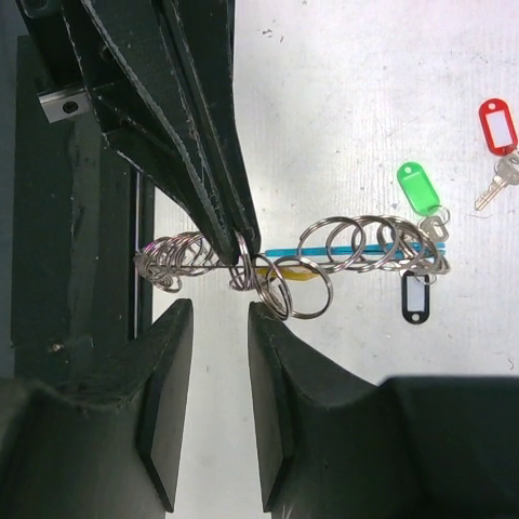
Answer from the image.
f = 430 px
The red-tagged key within 780 millimetres of the fingers' ends?
yes
To get my fingers lined up with the green tag, which way and how far do I move sideways, in millimetres? Number only. Use signs: + is right.
163
